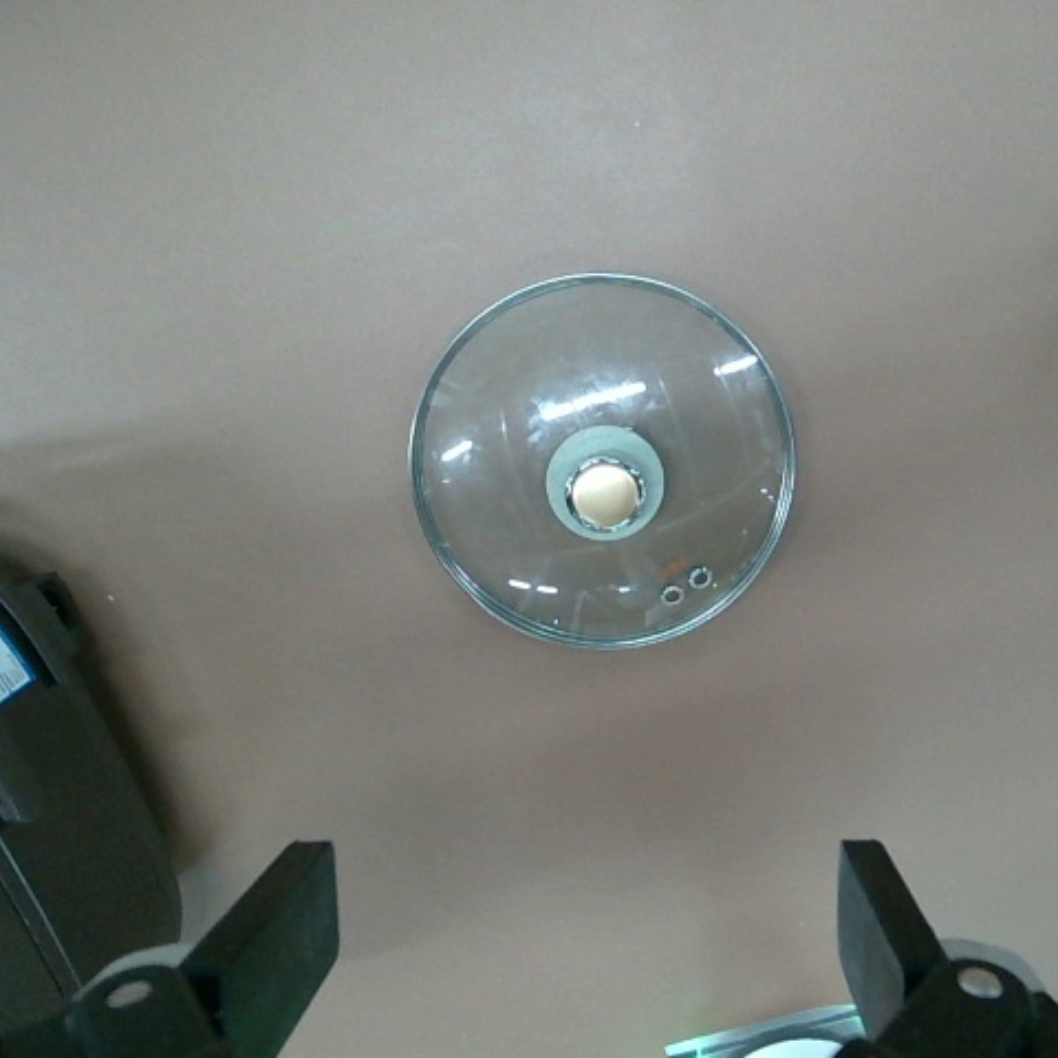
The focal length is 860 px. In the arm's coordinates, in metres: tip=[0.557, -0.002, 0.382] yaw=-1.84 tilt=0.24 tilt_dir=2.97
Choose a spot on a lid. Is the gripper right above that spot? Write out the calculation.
Lid: pixel (605, 435)
Spot straight below the gripper: (609, 462)
Gap right in the image ≈ -0.003 m
Gap up in the image ≈ 0.010 m
Image right, in the arm's axes = (cos(yaw), sin(yaw)) = (cos(-1.84), sin(-1.84)) = (-0.266, -0.964)
Image up, in the arm's axes = (-sin(yaw), cos(yaw)) = (0.964, -0.266)
Move = gap right × image right + gap up × image up = -0.003 × (-0.266, -0.964) + 0.010 × (0.964, -0.266) = (0.010, 0.000) m
New position = tip + move = (0.557, -0.002) + (0.010, 0.000) = (0.567, -0.002) m
Length of the move = √(0.010² + 0.000²) = 0.010 m
Lined up (within 0.02 m)? 0.010 < 0.02, so yes
